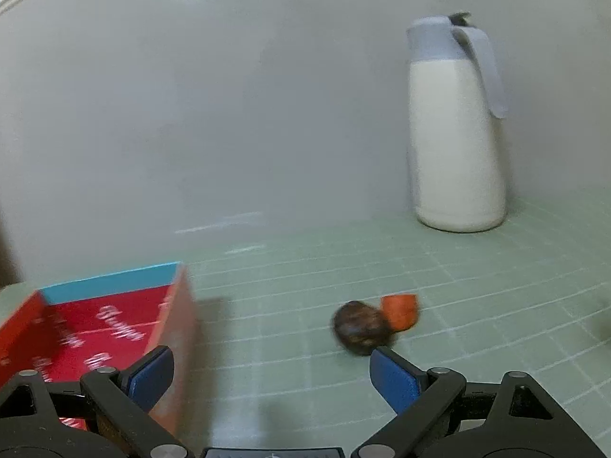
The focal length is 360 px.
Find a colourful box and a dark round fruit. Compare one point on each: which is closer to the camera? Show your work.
Colourful box: pixel (71, 328), depth ≈ 32.5 cm
Dark round fruit: pixel (361, 326), depth ≈ 23.2 cm
Comparison: 23.2 < 32.5
Closer: dark round fruit
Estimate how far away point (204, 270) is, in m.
0.430
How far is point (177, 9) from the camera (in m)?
0.405
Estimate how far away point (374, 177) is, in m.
0.492
